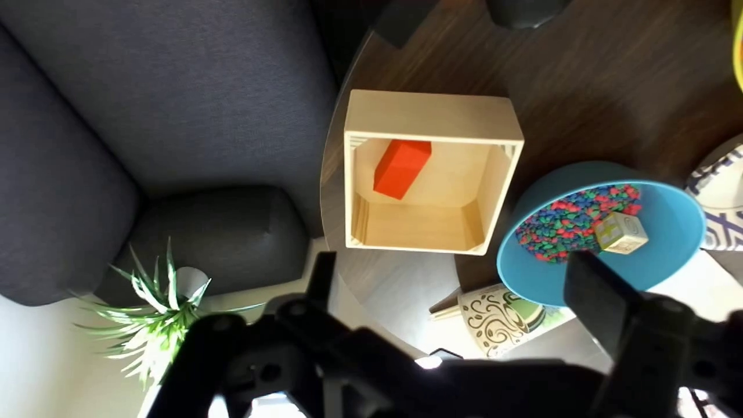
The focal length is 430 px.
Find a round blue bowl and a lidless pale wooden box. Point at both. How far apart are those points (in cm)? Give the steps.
Round blue bowl: pixel (671, 215), depth ≈ 38.9 cm
Lidless pale wooden box: pixel (442, 218), depth ≈ 42.2 cm
Offset in the image plane ≈ 20.4 cm
Depth offset = 42.2 − 38.9 = 3.3 cm
Straight-line distance = √(offset in the image plane² + depth offset²) = √(20.4² + 3.3²) = 20.7 cm
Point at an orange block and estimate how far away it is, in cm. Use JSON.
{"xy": [406, 155], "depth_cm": 35.9}
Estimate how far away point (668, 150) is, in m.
0.384
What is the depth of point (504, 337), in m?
0.476
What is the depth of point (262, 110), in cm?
108.2
